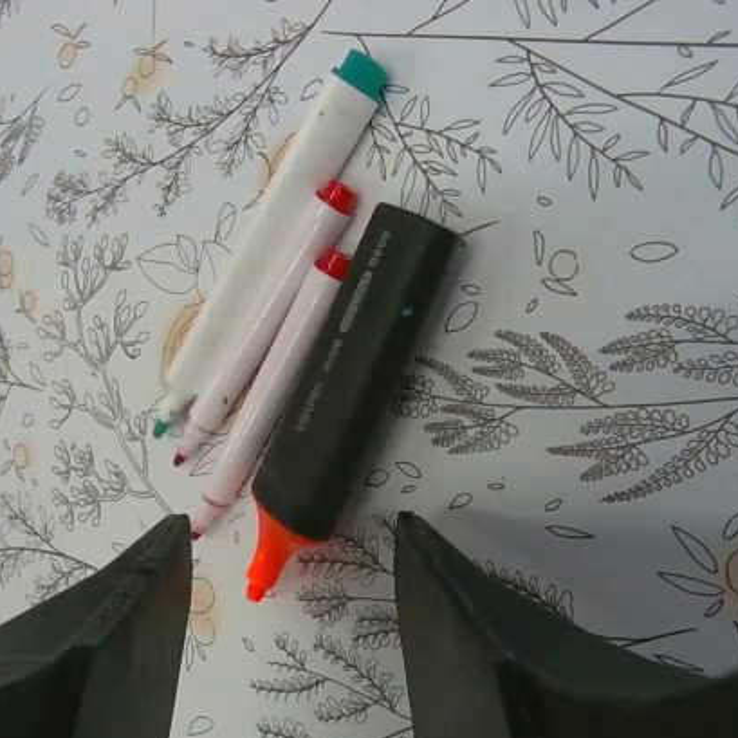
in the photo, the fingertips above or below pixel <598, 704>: above
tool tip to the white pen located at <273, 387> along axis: 4.4 centimetres
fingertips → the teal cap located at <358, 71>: 10.4 centimetres
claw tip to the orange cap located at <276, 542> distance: 2.2 centimetres
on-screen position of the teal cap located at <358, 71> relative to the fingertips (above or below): above
